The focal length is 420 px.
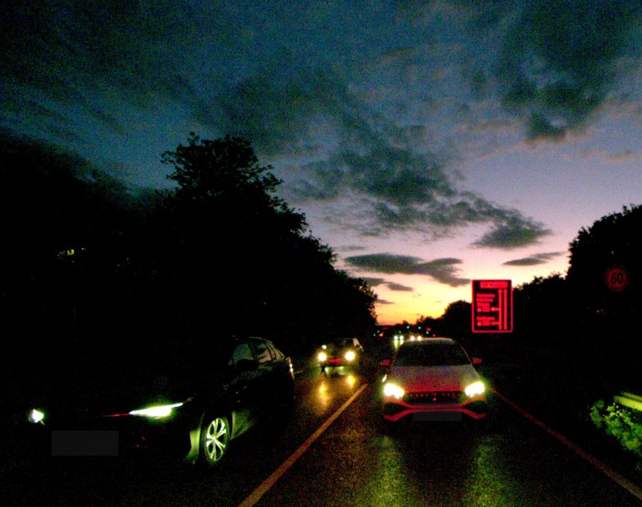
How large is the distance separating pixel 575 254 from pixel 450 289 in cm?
1927

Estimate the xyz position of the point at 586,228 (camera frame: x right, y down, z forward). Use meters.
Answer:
(23.68, -2.66, 34.95)

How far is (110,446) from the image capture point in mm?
4409

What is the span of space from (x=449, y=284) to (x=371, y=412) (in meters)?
18.5

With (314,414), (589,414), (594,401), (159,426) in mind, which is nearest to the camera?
(159,426)

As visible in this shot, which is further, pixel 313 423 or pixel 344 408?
pixel 344 408

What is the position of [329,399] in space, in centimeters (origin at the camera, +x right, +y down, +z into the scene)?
(21, 378, 1077)

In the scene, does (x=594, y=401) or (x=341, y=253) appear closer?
(x=594, y=401)

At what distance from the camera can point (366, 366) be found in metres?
21.4

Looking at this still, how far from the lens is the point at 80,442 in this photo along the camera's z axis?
14.3 ft

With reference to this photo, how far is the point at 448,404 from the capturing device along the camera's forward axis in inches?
245

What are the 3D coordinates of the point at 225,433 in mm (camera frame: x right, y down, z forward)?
(-1205, 2263, 5383)

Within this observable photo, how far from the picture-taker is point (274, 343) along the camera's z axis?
38.3 metres

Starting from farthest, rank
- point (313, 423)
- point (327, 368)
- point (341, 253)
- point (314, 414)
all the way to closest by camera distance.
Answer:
point (341, 253) → point (327, 368) → point (314, 414) → point (313, 423)

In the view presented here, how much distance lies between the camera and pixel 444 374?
278 inches

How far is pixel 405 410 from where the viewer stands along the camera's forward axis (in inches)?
244

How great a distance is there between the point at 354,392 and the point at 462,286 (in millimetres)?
15738

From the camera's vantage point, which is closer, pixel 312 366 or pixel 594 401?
pixel 594 401

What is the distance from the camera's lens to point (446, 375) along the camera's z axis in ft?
23.1

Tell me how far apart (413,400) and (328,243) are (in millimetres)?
58577

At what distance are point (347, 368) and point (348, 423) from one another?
42.8ft

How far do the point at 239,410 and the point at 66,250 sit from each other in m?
48.8

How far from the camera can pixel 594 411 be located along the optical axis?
17.5 feet
